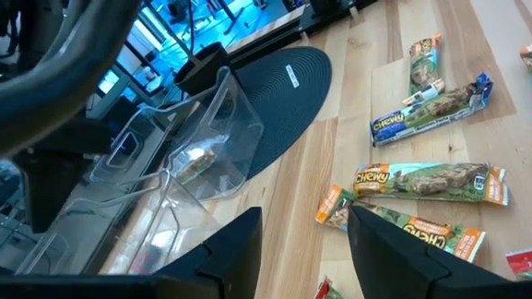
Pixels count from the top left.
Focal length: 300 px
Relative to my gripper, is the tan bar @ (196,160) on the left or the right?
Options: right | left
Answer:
left
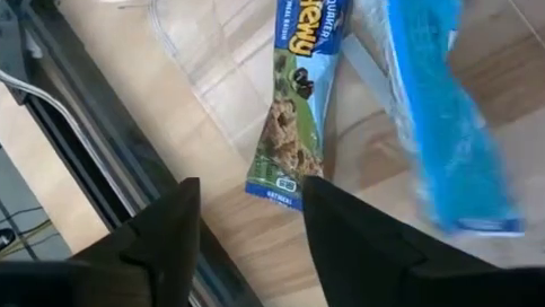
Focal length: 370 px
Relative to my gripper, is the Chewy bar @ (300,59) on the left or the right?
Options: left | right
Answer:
right
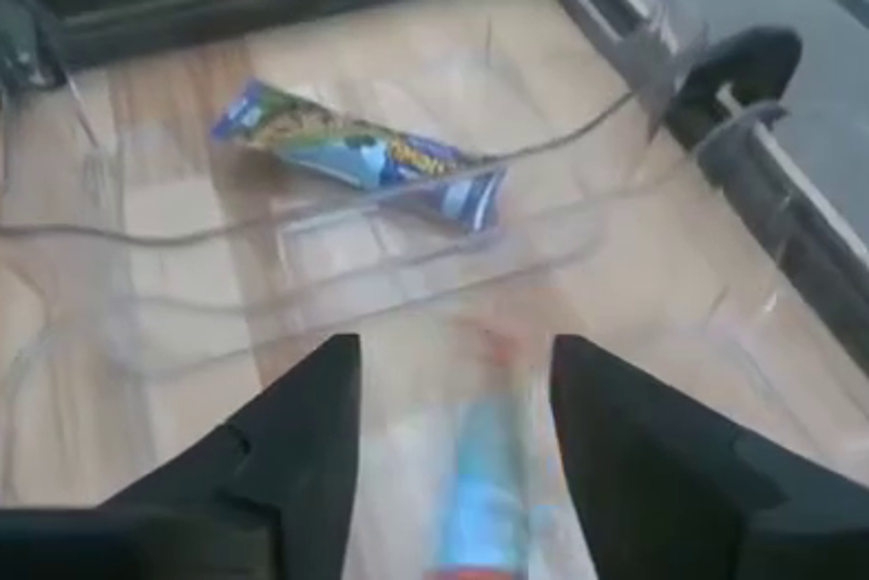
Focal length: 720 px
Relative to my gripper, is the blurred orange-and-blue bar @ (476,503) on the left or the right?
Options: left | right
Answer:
right
